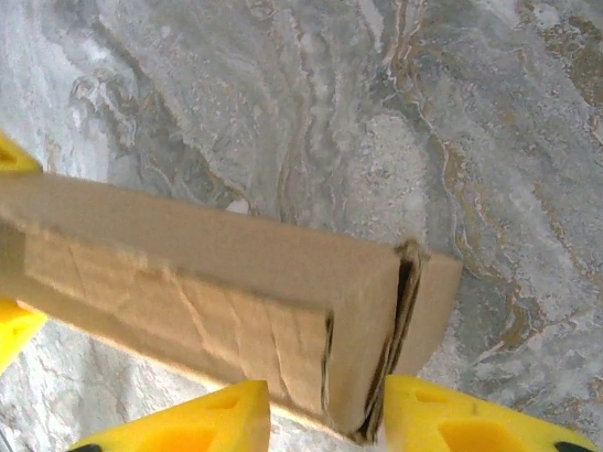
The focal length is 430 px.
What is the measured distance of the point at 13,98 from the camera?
446 mm

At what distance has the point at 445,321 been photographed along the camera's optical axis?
0.777ft

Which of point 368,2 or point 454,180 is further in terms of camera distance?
point 368,2

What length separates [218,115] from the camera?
0.340 m

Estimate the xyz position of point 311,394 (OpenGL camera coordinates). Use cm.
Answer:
(0.2, -4.2, -10.5)

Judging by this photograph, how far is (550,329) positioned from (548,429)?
19.2 cm

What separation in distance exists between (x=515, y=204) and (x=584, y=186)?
3.7 cm

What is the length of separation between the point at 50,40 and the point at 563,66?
0.452 m

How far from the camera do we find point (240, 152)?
1.071 ft

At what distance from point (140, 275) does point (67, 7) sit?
16.20 inches

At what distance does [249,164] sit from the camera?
32.2 cm

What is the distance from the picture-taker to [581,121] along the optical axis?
0.777ft

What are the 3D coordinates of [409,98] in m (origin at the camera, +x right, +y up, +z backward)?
(0.071, 0.083, -0.280)

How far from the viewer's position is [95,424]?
1.131ft

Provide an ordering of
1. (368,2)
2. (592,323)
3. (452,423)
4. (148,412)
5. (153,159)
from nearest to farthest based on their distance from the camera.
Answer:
(452,423) → (592,323) → (368,2) → (148,412) → (153,159)

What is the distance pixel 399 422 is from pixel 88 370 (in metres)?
0.349

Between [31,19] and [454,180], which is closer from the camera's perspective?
[454,180]

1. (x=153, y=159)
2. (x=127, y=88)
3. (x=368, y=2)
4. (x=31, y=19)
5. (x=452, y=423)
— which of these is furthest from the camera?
(x=31, y=19)

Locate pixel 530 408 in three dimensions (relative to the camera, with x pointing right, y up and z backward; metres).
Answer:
(0.126, -0.100, -0.226)

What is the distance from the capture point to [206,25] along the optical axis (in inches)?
14.10

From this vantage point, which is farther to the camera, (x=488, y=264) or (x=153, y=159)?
(x=153, y=159)

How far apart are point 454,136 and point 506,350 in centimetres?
13.1

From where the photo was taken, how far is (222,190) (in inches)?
12.93
